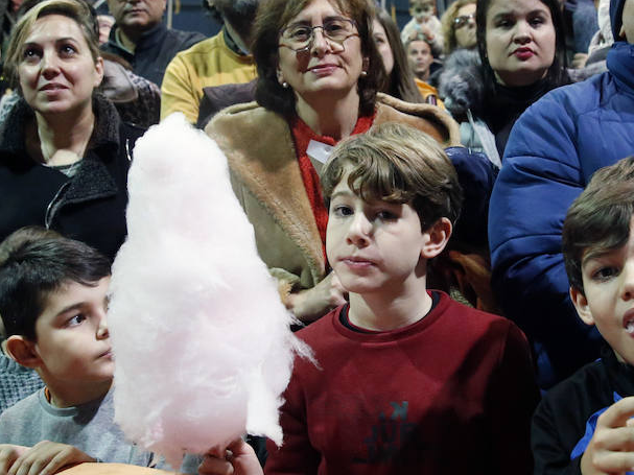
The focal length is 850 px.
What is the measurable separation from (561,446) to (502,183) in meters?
0.69

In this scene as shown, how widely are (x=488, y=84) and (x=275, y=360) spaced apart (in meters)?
1.47

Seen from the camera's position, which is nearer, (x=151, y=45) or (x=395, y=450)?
(x=395, y=450)

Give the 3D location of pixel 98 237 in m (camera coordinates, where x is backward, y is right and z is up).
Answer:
(-2.24, -0.55, 0.00)

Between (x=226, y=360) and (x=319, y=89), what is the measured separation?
3.32 ft

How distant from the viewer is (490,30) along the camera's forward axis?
2.41 m

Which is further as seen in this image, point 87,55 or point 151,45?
point 151,45

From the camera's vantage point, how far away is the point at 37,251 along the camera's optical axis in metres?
1.77

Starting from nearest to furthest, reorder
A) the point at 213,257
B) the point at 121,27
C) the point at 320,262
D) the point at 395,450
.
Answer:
1. the point at 213,257
2. the point at 395,450
3. the point at 320,262
4. the point at 121,27

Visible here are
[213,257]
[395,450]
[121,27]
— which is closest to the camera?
[213,257]

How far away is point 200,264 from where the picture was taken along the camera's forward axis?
116cm

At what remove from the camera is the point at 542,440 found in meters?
1.27

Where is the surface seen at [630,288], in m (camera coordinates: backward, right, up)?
(-1.16, 0.44, -0.07)

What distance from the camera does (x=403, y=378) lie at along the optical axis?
1.55 meters

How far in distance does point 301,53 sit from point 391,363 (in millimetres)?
841

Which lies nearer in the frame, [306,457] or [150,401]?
[150,401]

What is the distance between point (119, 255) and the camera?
4.16 ft

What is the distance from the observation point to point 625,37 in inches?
76.4

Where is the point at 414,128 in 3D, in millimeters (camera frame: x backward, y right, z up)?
(-1899, 220, 243)

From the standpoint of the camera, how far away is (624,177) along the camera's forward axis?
128 cm

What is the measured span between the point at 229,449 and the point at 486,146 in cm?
134

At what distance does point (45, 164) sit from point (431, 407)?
4.47 ft

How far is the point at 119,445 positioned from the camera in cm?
170
